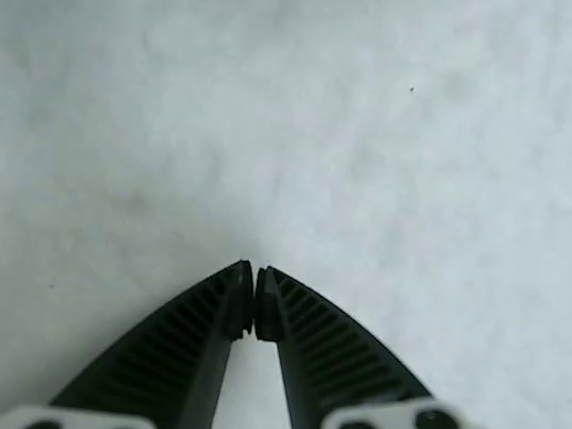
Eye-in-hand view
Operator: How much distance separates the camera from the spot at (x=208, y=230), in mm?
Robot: 135 mm
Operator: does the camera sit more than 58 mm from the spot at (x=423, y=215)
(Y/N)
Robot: Y
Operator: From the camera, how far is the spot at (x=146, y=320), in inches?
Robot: 4.1 in
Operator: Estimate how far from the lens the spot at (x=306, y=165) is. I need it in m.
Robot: 0.139 m
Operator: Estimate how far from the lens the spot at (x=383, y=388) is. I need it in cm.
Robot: 8.7 cm
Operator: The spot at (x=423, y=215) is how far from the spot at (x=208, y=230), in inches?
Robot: 2.5 in
